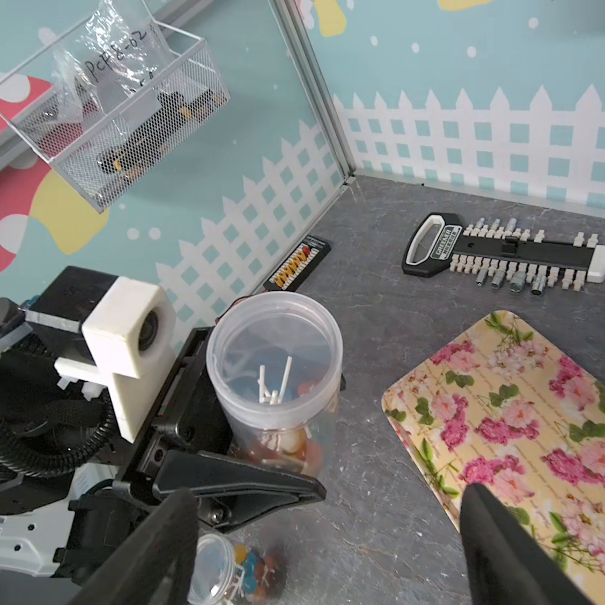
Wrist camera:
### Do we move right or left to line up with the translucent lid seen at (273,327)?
Left.

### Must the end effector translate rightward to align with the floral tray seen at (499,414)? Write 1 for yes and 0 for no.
1

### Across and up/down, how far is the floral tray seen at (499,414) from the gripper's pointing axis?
Right 20.8 cm; down 20.9 cm.

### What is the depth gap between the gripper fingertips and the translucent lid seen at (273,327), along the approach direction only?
7.6 cm.

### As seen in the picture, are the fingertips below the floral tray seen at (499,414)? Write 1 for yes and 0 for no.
1.

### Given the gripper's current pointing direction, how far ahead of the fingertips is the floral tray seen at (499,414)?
27.7 cm.

